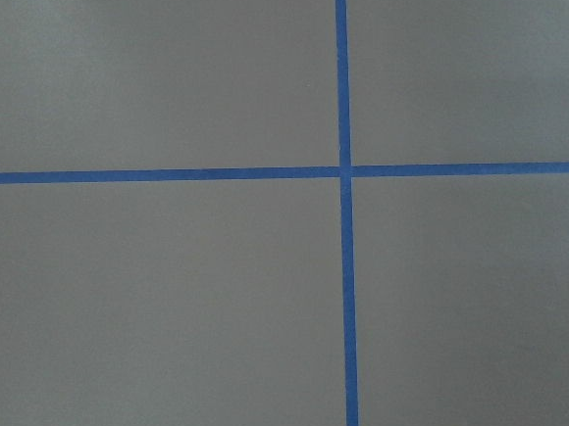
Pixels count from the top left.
the spot at [424, 283] distance to camera - 0.39 meters
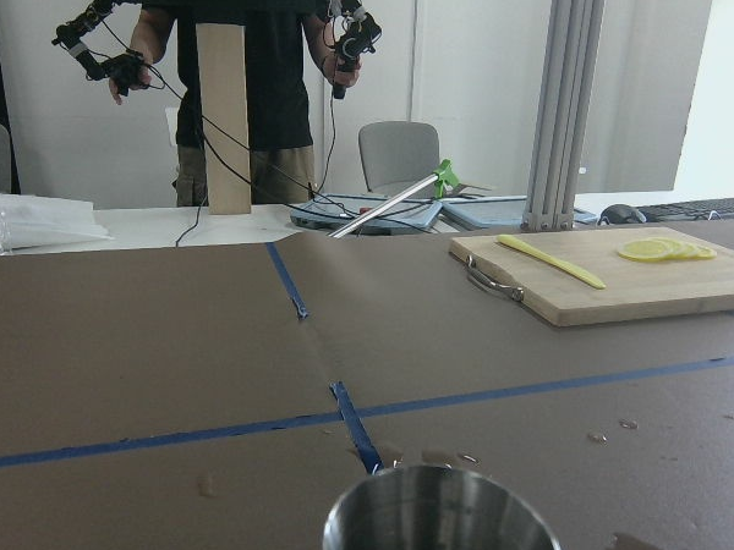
the spot at [694, 454] distance to camera - 0.33 meters
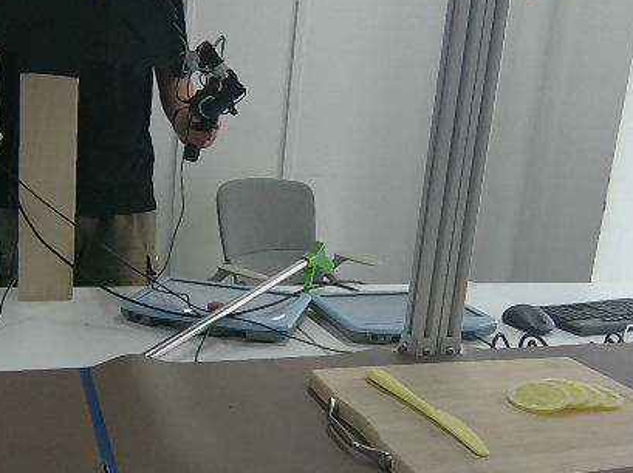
the spot at [79, 337] distance to camera - 1.09 meters
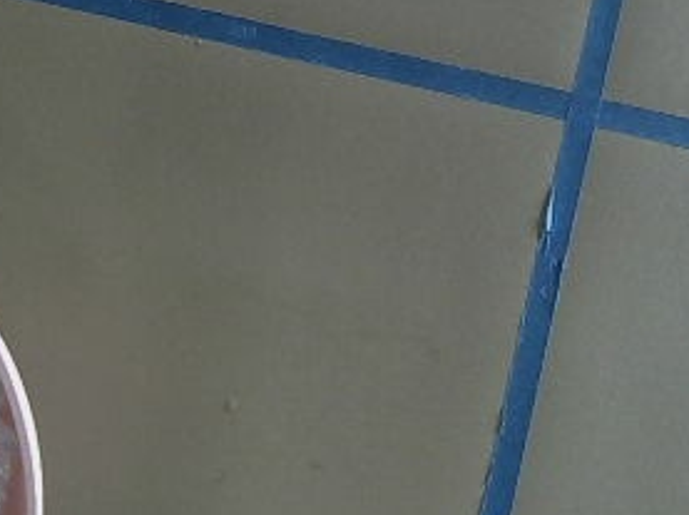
the spot at [63, 215] distance to camera - 0.39 meters
